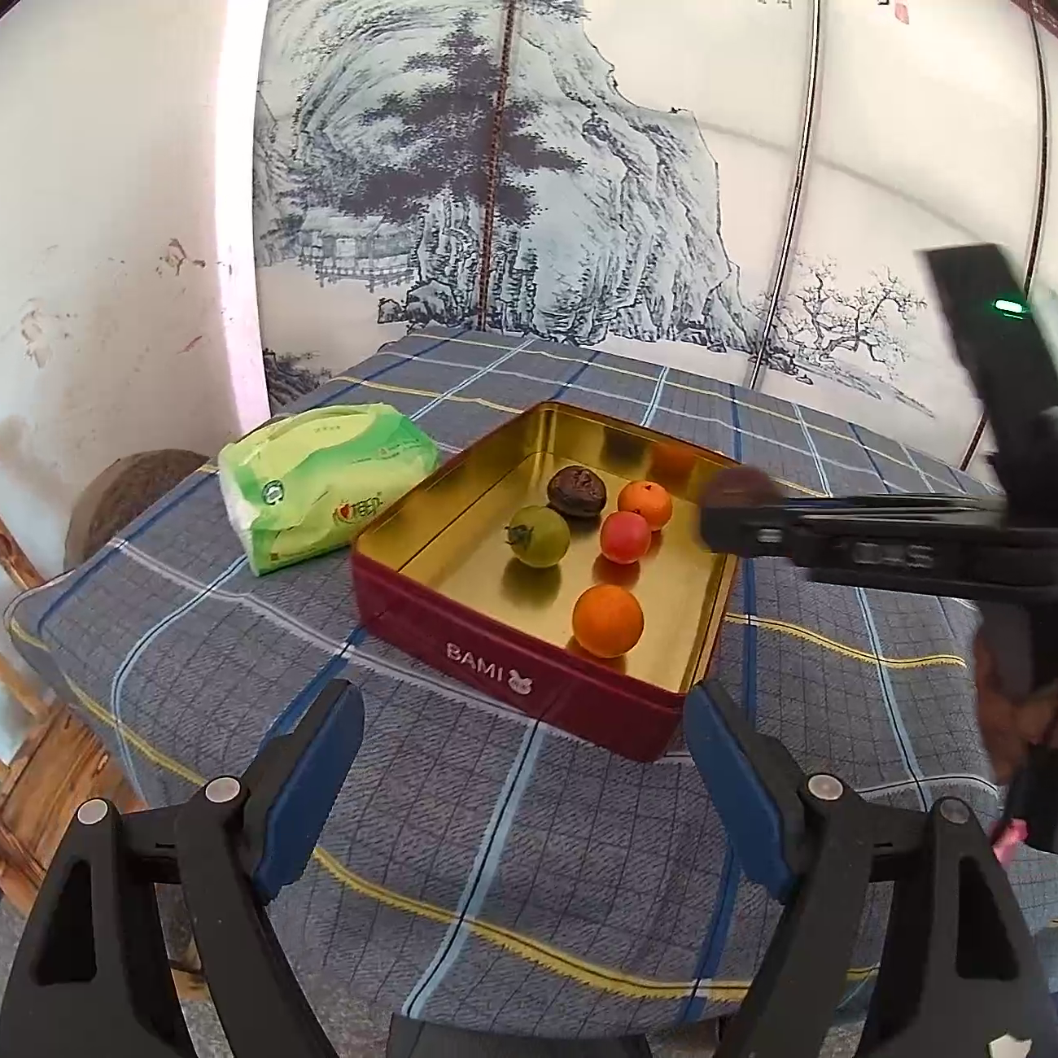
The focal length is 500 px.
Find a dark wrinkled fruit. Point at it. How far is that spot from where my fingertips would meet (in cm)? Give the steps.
Where the fingertips would meet: at (524, 684), depth ≈ 13.1 cm
Dark wrinkled fruit: at (575, 491), depth ≈ 34.1 cm
Ahead = object depth − fingertip depth = 34.1 − 13.1 = 21.0 cm
Right of the fingertips ≈ 3.5 cm
Down from the fingertips ≈ -7.7 cm
Distance = √(ahead² + right² + down²) = √(21.0² + 3.5² + (-7.7)²) = 22.6 cm
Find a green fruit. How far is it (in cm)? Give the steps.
Location: (541, 536)
Opposite edges: (515, 513), (561, 559)
Span in pixels = √((561 − 515)² + (559 − 513)²) = 65 px
Physical span ≈ 3.8 cm
Depth = focal length × physical span / span in pixels = 500 × 3.8 / 65 = 29.2 cm
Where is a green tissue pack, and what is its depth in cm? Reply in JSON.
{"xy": [325, 481], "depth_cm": 27.2}
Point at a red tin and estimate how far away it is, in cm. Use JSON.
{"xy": [496, 652], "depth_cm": 20.9}
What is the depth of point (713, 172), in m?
0.58
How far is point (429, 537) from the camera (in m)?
0.31
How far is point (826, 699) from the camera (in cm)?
24.2
